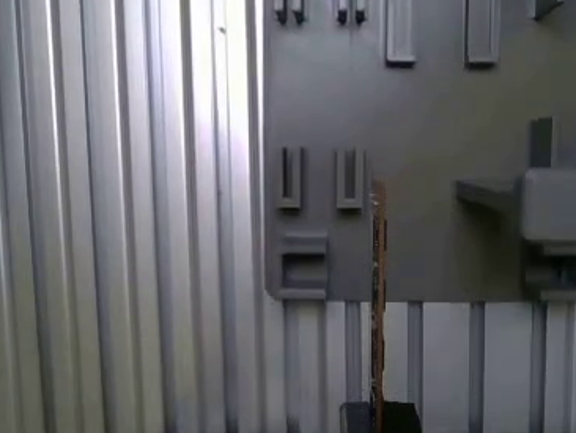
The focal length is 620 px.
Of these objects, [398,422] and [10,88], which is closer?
[398,422]

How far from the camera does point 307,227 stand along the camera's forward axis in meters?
0.379

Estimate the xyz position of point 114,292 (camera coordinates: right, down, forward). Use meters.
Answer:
(-0.109, 0.048, 0.398)

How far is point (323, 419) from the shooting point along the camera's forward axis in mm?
397

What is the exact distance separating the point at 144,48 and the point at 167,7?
28 millimetres

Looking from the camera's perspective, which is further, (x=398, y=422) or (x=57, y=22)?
(x=57, y=22)

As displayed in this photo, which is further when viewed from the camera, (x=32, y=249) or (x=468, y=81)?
(x=32, y=249)

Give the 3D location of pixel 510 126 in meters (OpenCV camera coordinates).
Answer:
(0.133, -0.053, 0.364)

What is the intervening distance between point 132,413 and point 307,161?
0.197 m

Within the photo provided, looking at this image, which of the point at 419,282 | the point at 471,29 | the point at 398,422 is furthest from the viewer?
the point at 419,282

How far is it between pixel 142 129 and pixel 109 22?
67 mm

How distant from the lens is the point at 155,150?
1.283 feet

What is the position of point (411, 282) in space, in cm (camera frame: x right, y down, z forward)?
(7.6, 4.1, 37.9)

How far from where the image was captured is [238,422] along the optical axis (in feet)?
1.320

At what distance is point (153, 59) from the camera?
0.386 meters

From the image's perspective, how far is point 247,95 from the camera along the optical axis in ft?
1.256

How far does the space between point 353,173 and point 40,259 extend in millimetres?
205

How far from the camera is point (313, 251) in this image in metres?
0.346

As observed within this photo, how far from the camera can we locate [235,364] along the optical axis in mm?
400

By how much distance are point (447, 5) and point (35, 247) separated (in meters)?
0.293

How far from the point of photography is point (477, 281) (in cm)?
37.5

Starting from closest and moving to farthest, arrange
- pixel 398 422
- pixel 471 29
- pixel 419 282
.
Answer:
pixel 398 422, pixel 471 29, pixel 419 282

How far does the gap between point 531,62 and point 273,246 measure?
189 mm
